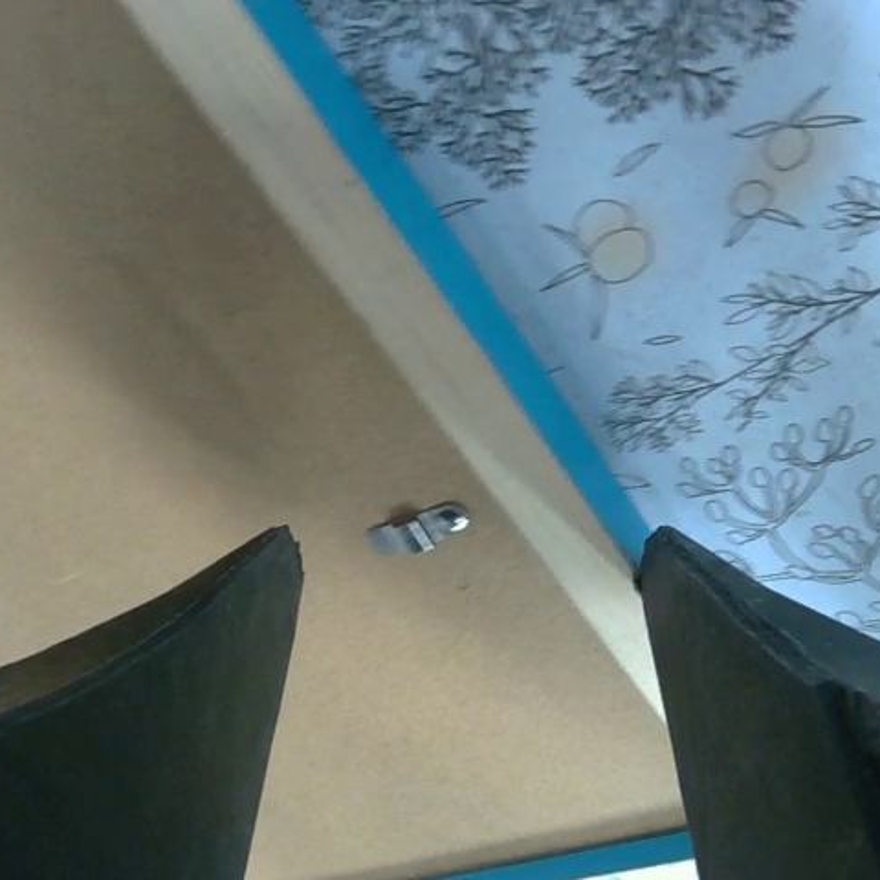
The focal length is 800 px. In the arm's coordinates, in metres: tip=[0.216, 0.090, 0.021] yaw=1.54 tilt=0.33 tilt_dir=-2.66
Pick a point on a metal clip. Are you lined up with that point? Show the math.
Metal clip: at (409, 536)
Spot straight below the gripper: (479, 506)
Error right in the image ≈ -0.014 m
Error up in the image ≈ -0.007 m
Image right, in the arm's axes = (cos(yaw), sin(yaw)) = (cos(1.54), sin(1.54)) = (0.031, 1.000)
Image up, in the arm's axes = (-sin(yaw), cos(yaw)) = (-1.000, 0.031)
Move = error right · image right + error up · image up = -0.014 · (0.031, 1.000) + (-0.007) · (-1.000, 0.031) = (0.007, -0.014) m
Goal = tip + move = (0.216, 0.090) + (0.007, -0.014) = (0.223, 0.076) m
Distance to move = √(0.007² + (-0.014)²) = 0.016 m
Lined up (within 0.02 m)? 0.016 < 0.02, so yes
